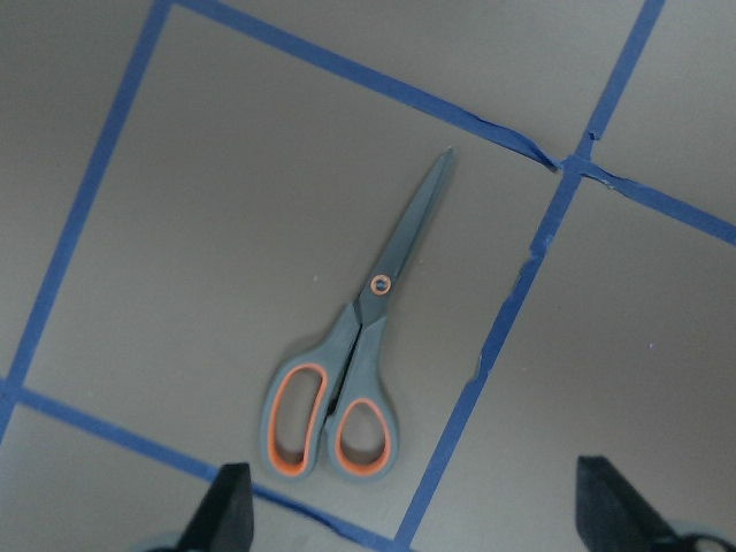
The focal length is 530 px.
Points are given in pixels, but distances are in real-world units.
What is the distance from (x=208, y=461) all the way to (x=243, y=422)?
0.101 ft

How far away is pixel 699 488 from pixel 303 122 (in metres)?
0.31

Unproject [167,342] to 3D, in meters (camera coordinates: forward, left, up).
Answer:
(0.302, 0.115, -0.036)

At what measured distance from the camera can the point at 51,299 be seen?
0.986 feet

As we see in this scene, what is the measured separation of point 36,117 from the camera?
292 mm

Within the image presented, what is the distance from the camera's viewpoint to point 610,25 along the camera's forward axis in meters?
0.29

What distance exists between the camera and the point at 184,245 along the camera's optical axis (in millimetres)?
298

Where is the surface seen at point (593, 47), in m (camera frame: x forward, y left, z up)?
(0.289, -0.122, 0.125)

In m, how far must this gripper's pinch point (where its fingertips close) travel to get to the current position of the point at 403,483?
0.16

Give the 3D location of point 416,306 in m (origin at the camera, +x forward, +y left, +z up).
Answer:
(0.300, -0.026, -0.016)

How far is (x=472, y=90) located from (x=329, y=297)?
0.14m

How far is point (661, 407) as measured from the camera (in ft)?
1.00

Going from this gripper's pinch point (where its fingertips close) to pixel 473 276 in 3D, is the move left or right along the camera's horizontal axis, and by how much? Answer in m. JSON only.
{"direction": "right", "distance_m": 0.046}

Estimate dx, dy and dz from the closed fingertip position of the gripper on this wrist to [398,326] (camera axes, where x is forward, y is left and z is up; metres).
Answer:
(0.141, -0.004, 0.031)

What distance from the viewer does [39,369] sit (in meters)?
0.30

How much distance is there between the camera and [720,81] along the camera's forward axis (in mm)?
290

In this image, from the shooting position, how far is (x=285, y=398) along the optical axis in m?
0.30

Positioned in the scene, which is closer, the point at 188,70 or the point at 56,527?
the point at 188,70

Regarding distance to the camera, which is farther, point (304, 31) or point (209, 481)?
point (209, 481)

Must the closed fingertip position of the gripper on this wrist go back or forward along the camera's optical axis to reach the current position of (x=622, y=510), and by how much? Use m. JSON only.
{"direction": "back", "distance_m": 0.043}

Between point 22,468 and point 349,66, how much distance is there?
0.972ft

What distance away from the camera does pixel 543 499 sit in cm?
30.9

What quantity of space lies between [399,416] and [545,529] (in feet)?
0.36

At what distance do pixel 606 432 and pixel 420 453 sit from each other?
0.352 ft
